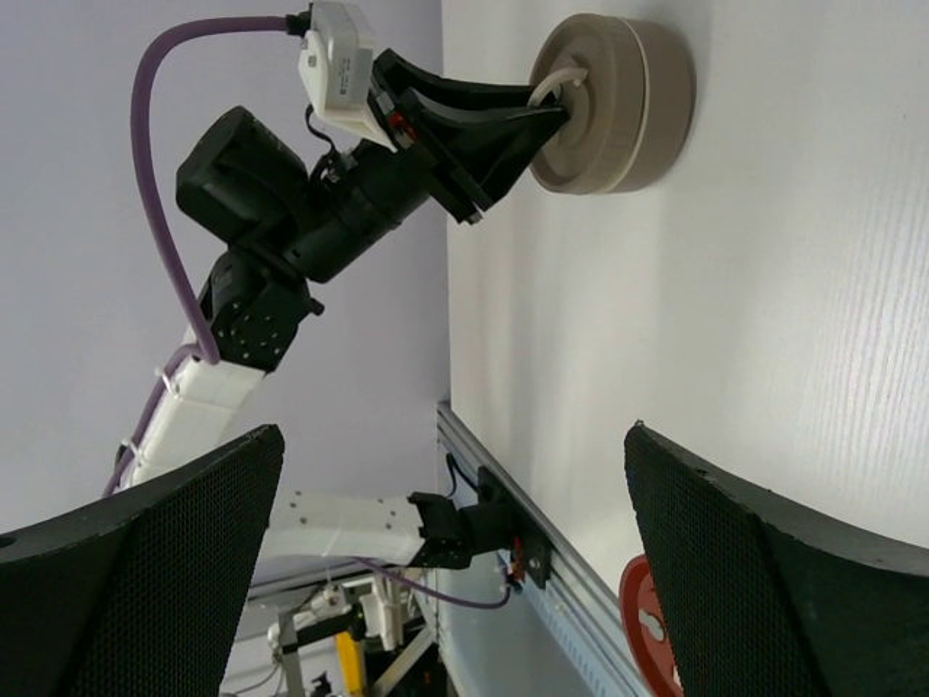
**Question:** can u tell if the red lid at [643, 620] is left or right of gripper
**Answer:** right

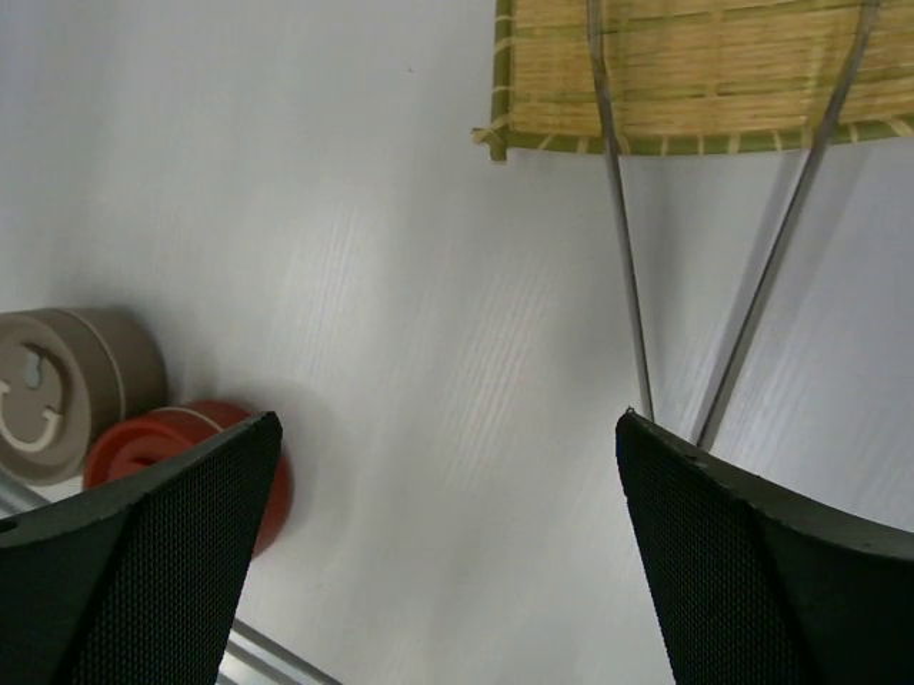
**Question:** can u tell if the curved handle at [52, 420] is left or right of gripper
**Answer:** left

